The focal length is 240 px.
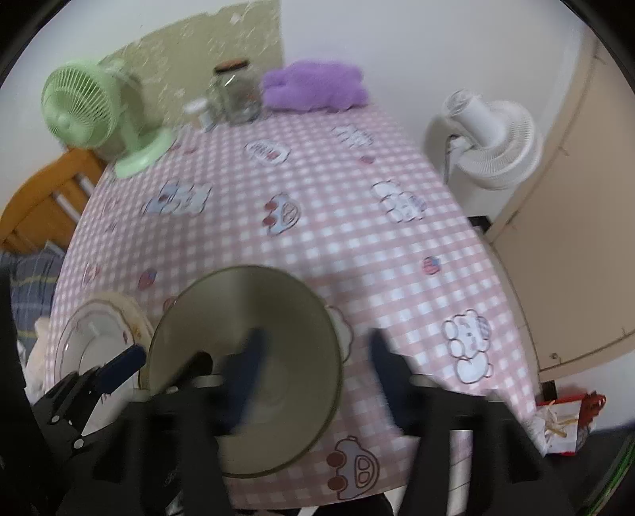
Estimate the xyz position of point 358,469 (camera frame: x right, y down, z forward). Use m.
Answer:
(0.038, 0.177, 0.164)

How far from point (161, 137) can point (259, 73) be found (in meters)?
0.264

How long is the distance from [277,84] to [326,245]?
1.328 ft

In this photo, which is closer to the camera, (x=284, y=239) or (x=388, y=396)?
(x=388, y=396)

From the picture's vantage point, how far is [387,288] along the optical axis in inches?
9.80

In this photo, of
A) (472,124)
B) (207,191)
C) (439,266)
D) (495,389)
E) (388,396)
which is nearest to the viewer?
(388,396)

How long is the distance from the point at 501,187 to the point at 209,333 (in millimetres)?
673

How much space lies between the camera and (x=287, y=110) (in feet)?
1.462

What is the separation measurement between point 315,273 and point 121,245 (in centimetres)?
30.7

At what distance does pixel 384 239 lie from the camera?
0.278 m

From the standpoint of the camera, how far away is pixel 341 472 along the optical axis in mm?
163

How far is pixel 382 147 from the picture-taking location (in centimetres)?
37.0

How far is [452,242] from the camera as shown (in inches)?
10.82

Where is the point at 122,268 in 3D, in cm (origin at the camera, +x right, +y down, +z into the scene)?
(-27.9, -0.6, 27.2)

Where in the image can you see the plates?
[95, 337]

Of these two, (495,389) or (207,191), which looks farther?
(207,191)

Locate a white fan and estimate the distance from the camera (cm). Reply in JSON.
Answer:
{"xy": [488, 143], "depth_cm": 43.6}

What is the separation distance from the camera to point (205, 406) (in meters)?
0.065

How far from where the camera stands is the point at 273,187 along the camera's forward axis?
32.5 centimetres
